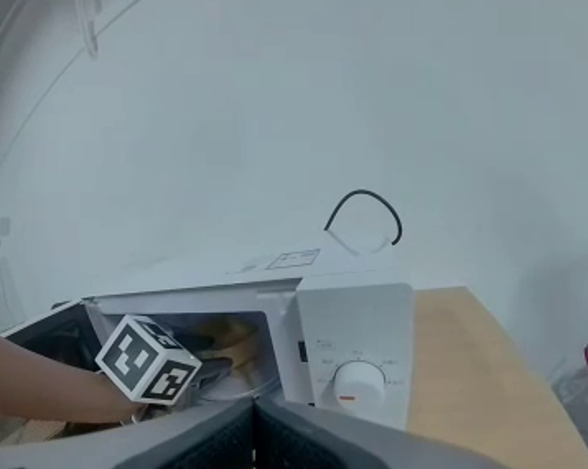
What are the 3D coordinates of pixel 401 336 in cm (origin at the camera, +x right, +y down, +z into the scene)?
(7.5, 6.7, 15.7)

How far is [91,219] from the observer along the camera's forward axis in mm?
973

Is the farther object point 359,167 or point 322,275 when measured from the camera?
point 359,167

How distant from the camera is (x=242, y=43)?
2.275 ft

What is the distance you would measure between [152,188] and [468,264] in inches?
42.67

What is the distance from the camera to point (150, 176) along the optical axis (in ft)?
2.78

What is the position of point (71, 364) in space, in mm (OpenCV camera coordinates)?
(-316, 179, 241)

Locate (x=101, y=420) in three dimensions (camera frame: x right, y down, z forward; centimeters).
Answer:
(-20.8, 20.0, 17.7)

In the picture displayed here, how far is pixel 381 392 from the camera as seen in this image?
0.16m

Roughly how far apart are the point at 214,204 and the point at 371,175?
1.614 feet

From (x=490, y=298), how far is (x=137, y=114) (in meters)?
1.36

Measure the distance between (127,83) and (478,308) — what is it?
138.3 cm

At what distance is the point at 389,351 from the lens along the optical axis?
16.0 centimetres

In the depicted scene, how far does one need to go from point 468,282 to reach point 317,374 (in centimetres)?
69.1

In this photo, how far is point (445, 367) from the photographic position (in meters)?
0.36

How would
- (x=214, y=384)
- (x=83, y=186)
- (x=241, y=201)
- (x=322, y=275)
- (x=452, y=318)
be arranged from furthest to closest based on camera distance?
(x=83, y=186) > (x=241, y=201) > (x=452, y=318) > (x=214, y=384) > (x=322, y=275)

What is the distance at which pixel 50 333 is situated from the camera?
0.723 feet

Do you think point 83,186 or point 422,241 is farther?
point 83,186

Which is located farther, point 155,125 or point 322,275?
point 155,125

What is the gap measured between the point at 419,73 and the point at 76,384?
0.93m

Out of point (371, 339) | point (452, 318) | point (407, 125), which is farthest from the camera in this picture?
point (407, 125)

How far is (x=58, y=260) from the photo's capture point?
44.20 inches

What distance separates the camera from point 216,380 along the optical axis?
35.5 cm
